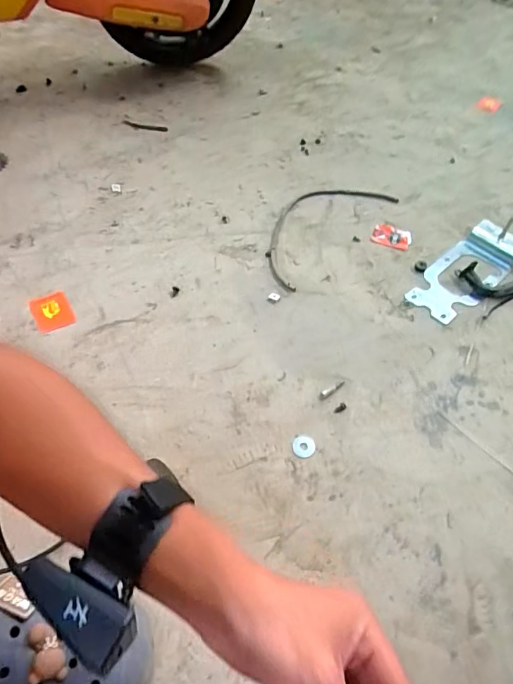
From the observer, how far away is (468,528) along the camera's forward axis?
51.8cm

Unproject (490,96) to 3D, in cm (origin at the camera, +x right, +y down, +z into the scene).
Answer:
(59.4, -62.3, 117.3)

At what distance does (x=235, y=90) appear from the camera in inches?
42.90

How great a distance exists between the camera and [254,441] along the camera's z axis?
0.57 m

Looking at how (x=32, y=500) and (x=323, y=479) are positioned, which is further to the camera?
(x=323, y=479)

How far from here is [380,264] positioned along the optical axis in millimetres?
785

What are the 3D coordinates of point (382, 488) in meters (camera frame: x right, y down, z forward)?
(0.148, 0.172, 0.543)

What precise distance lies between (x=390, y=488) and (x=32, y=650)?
38.7cm

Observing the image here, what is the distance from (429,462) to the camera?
0.57 m

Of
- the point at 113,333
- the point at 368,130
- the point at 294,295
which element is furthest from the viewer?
the point at 368,130

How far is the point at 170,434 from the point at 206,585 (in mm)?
327

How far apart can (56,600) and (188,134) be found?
0.92m

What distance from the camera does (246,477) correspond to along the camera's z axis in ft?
1.78

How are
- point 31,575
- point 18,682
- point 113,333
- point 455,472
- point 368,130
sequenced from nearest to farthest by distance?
point 31,575 < point 18,682 < point 455,472 < point 113,333 < point 368,130

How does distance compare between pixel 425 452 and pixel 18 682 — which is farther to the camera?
pixel 425 452

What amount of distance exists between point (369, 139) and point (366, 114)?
9.2 cm

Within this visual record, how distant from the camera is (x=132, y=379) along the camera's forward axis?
0.61 meters

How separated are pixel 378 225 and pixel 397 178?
172mm

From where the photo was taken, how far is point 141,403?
595 mm

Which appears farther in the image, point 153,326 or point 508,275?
point 508,275

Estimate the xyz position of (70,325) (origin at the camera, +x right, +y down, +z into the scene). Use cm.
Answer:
(-26.3, -2.3, 65.2)

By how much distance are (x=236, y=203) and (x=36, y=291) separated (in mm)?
376

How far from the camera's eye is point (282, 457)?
562 mm
